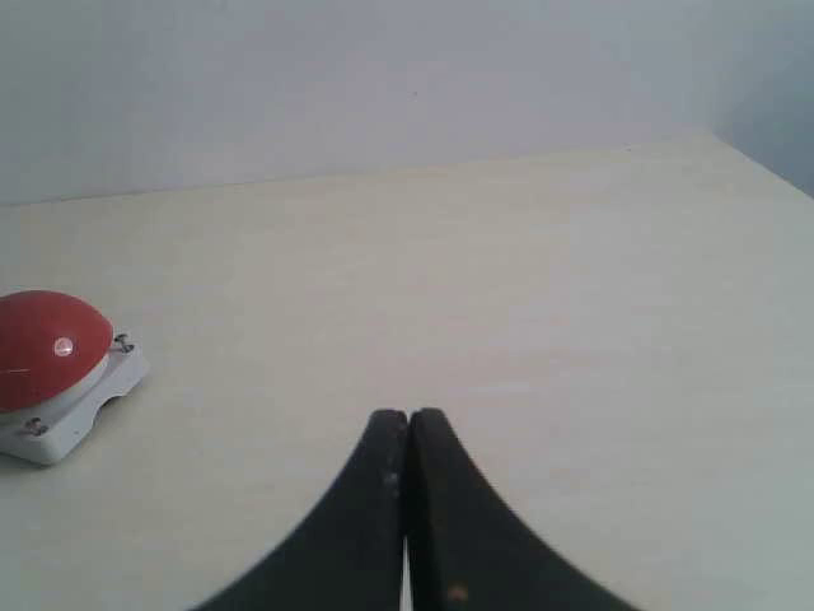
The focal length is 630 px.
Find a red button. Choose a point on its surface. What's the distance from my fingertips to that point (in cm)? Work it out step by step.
Where the fingertips would meet: pixel (413, 456), depth ≈ 12.0 cm
Red button: pixel (45, 336), depth ≈ 34.2 cm
Ahead = object depth - fingertip depth = 34.2 - 12.0 = 22.2 cm
Right of the fingertips ≈ -19.6 cm
Down from the fingertips ≈ -0.3 cm
Straight-line distance = √(ahead² + right² + down²) = √(22.2² + (-19.6)² + (-0.3)²) = 29.6 cm
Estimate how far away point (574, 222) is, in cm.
56.2
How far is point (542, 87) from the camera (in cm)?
65.0
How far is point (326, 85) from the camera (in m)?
0.626
